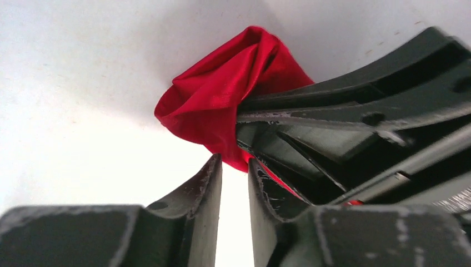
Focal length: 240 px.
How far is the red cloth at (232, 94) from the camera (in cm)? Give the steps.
True size ≈ 7.6 cm
Edge pixels: (196, 143), (275, 37)
Size in the image = √((275 - 196)² + (143 - 37)²) = 132 px
Depth = focal length × true size / size in the image = 240 × 7.6 / 132 = 13.8 cm
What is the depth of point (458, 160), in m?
0.105
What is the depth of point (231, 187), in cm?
19.8
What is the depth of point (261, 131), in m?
0.137
